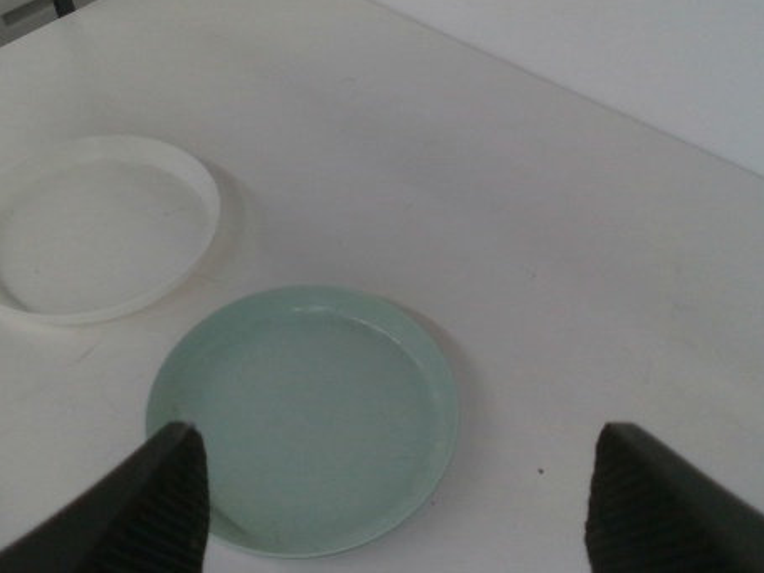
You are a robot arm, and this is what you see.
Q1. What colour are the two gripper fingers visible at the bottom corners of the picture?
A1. Black

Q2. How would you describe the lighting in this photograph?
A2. The lighting is rather dim and soft, with only faint shadows.

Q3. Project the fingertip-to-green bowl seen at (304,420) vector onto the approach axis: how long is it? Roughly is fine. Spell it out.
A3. twelve inches

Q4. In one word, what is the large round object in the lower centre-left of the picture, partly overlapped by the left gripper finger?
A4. Plate

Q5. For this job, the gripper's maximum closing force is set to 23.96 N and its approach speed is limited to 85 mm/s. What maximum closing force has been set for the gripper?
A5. The maximum closing force has been set to 23.96 N.

